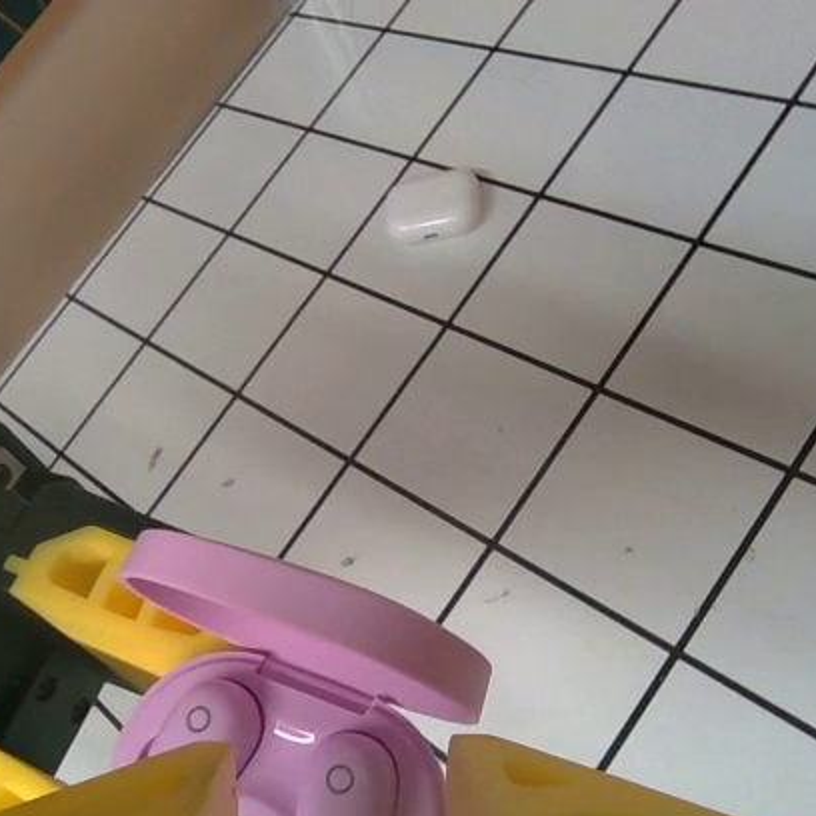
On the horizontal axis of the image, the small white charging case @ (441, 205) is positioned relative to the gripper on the right.
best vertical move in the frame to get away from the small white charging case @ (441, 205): down
